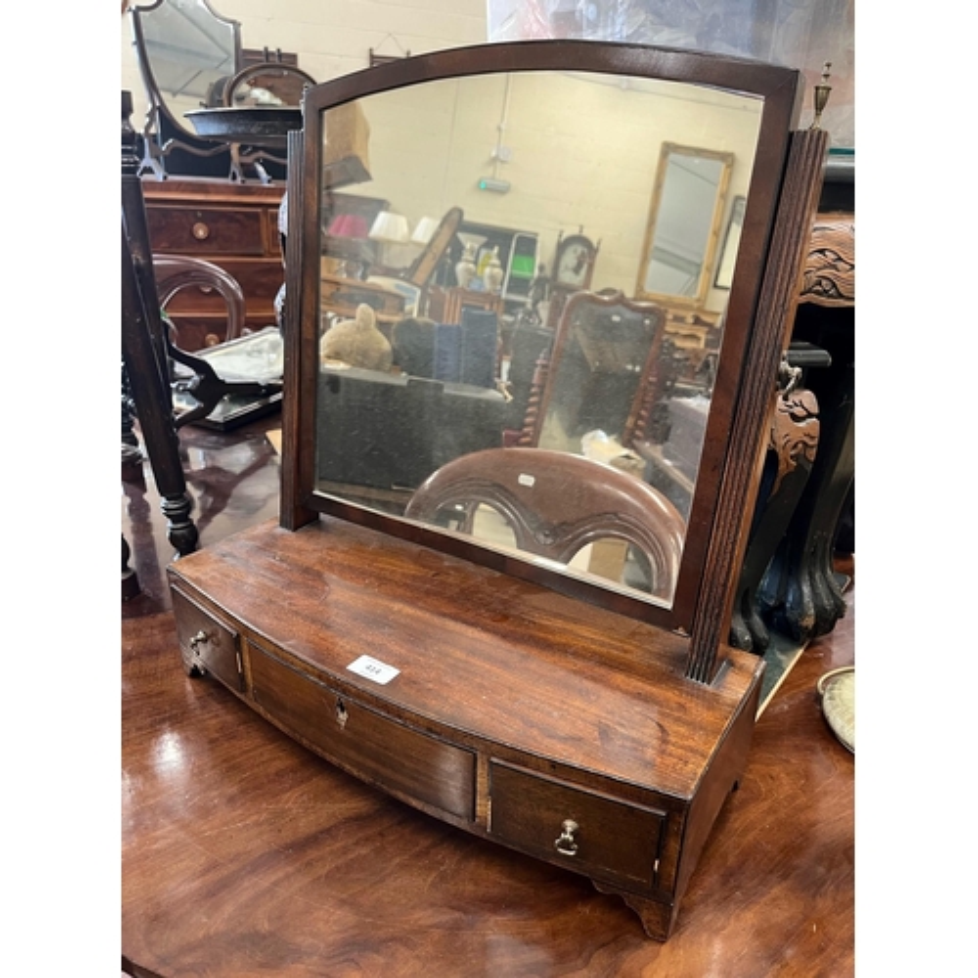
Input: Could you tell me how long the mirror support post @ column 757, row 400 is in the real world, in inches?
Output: 16.4 in
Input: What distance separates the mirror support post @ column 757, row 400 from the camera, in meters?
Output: 0.765 m
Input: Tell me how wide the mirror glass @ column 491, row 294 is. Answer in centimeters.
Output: 41.3 cm
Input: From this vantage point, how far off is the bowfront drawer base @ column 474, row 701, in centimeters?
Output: 79.3 cm
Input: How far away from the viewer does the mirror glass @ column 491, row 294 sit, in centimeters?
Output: 90.2 cm
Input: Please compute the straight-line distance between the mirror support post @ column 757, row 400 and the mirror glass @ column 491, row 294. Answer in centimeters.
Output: 26.2 cm
